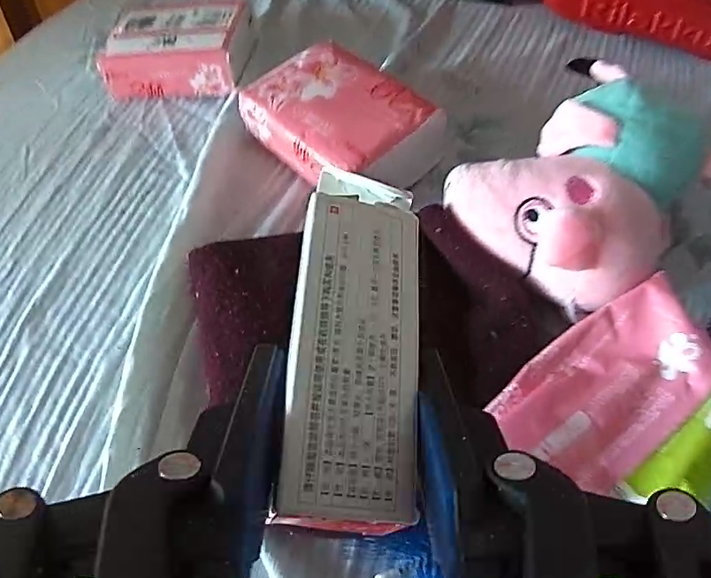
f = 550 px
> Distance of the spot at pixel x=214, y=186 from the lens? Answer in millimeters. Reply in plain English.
About 347 mm.
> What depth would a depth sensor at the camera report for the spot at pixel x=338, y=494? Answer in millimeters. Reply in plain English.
Approximately 91 mm.
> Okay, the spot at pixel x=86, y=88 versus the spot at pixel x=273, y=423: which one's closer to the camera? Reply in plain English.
Should be the spot at pixel x=273, y=423.
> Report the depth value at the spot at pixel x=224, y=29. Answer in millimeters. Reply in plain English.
Looks like 368 mm.
